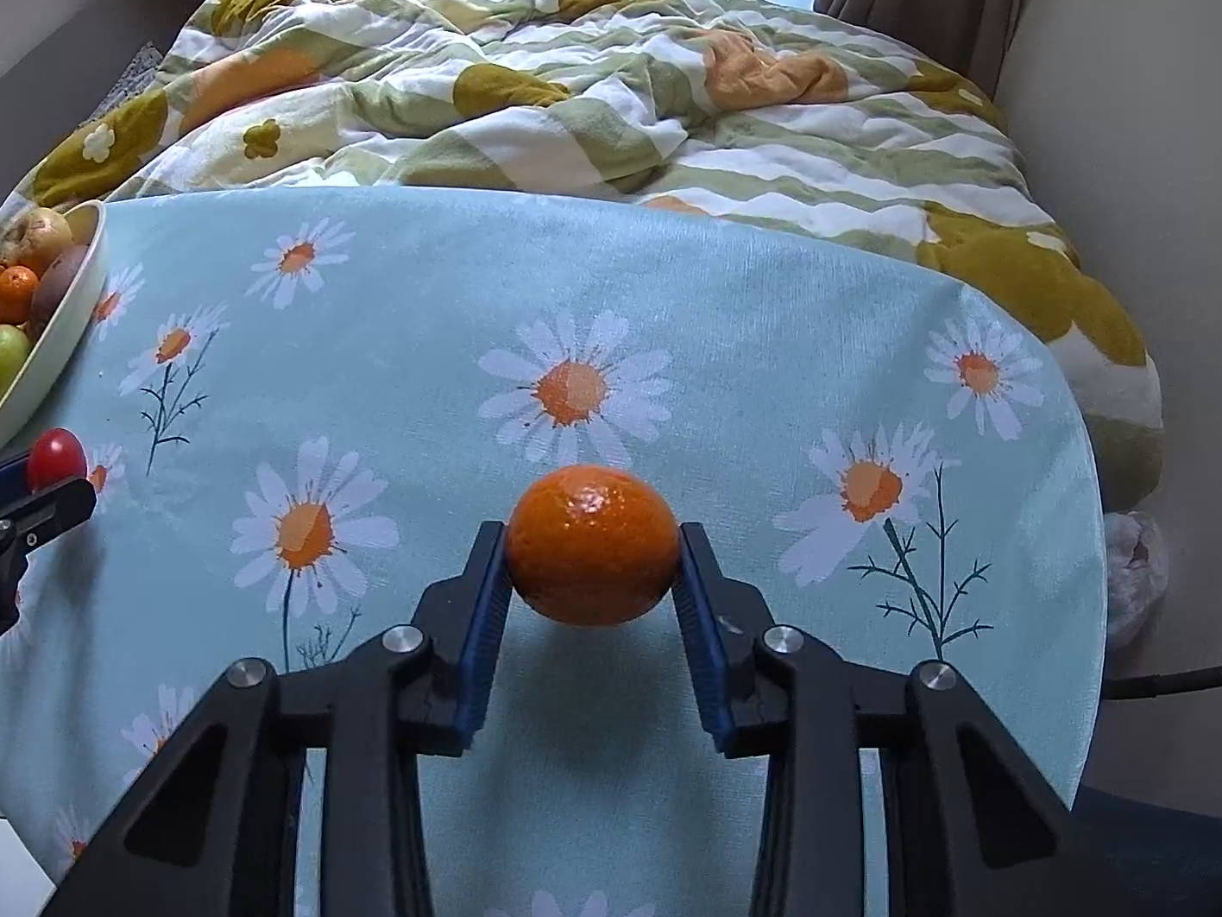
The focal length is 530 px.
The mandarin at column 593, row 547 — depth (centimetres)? 10.3 centimetres
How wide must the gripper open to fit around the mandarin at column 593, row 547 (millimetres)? 37 millimetres
